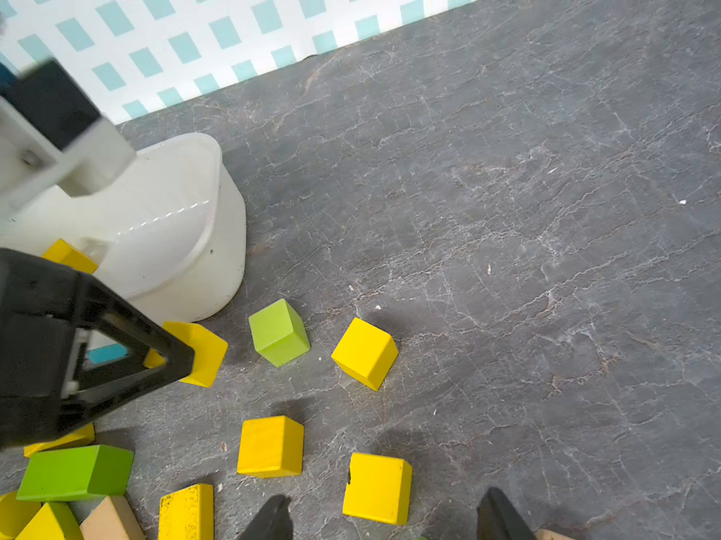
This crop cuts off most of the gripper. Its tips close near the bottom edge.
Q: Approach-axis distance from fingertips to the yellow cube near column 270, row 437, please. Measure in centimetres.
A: 10.7 cm
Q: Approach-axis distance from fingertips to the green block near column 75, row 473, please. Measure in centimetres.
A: 11.2 cm
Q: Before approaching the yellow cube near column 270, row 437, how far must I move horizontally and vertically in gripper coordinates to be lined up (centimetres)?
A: 6.9 cm left, 7.6 cm down
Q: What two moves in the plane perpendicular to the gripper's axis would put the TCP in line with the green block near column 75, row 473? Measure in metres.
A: 0.208 m left, 0.113 m down
